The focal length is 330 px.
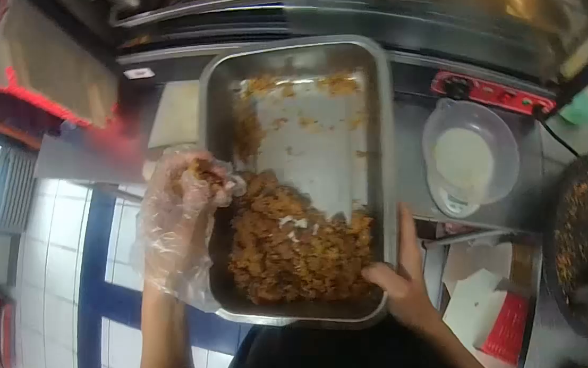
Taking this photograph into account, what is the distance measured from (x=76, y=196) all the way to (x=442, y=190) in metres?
1.79

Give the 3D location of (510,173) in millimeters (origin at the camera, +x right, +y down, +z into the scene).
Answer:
(358, -29, 461)

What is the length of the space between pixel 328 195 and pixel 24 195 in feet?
6.72

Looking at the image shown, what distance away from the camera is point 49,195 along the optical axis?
1540mm

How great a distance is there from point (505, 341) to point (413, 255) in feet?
2.19

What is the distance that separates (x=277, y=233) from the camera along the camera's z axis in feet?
1.27

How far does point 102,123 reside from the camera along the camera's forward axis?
55.5cm

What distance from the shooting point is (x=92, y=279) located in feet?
4.78

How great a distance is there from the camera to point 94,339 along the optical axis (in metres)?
1.41

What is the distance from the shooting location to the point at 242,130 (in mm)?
408

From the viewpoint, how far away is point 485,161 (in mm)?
480

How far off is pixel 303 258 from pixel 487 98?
0.43 m

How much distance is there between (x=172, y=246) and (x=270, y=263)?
15.0 centimetres

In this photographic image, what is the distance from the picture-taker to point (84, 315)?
1445mm

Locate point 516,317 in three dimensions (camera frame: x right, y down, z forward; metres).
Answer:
(0.605, 0.339, 0.681)

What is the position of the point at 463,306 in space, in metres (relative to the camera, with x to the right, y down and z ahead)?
(0.502, 0.345, 0.820)

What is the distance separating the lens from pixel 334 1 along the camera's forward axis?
448 millimetres
